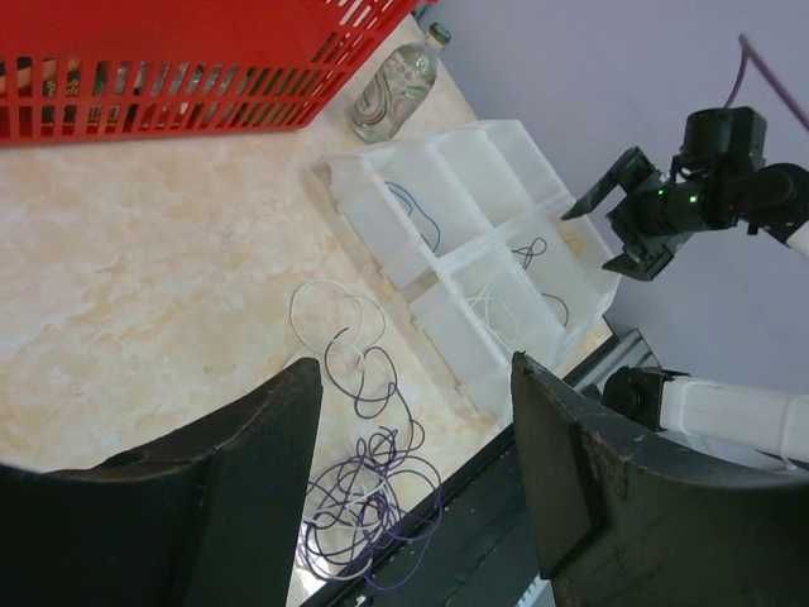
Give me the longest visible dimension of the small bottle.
Roughly 16.7 cm.
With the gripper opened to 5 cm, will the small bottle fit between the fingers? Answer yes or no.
no
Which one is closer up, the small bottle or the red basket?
The closer one is the red basket.
